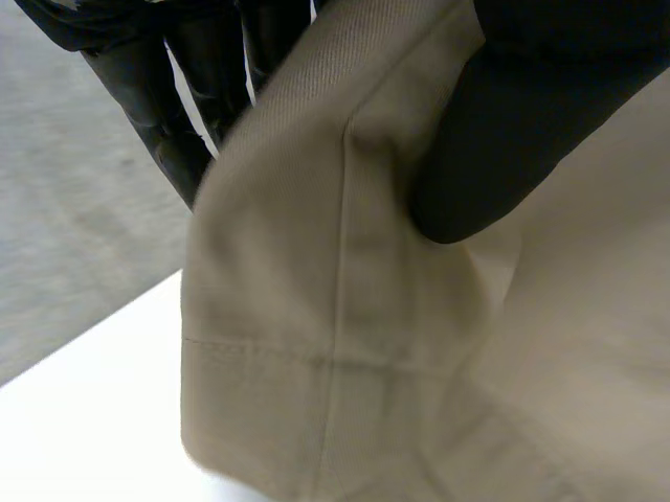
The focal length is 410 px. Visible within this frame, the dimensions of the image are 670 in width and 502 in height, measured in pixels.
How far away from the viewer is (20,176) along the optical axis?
1.470 ft

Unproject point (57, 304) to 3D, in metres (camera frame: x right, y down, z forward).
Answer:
(-0.329, 0.059, 0.480)

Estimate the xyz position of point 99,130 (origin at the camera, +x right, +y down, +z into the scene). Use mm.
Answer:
(-289, -152, 498)

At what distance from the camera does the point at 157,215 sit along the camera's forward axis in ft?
1.81

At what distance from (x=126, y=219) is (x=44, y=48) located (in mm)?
206

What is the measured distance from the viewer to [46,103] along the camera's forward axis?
45.9 centimetres

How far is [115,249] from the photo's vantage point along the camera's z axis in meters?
0.52

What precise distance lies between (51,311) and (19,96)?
0.790 feet

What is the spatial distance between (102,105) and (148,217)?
0.477 feet

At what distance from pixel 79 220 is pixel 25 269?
0.08m

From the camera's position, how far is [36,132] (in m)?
0.46

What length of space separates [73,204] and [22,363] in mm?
189

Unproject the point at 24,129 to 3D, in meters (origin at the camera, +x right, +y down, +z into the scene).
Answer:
(-0.343, -0.138, 0.448)

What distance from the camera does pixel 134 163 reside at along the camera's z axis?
1.733ft

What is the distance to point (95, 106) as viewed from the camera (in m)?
0.49

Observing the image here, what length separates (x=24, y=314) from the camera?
1.509 feet

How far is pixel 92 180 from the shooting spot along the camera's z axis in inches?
19.57

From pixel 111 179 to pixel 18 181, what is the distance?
3.72 inches
